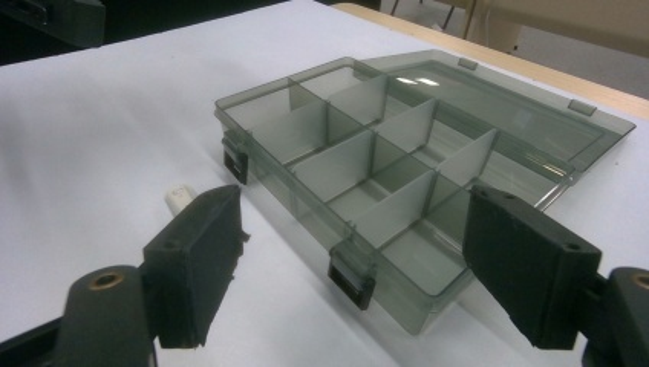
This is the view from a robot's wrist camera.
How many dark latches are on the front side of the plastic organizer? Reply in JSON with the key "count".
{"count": 2}
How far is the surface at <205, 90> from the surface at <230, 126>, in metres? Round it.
0.13 m
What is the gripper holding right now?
Nothing, it's open and empty.
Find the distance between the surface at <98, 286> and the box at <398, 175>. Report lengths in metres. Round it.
0.17 m
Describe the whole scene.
A see-through, grey-green plastic case with dividers sits open on a white surface, with its lid folded back. Dark gripper fingers reach in from the lower left and right, and a small whitish object lies partly hidden behind the left one. A wooden-coloured edge and part of the room can be seen at the top right.
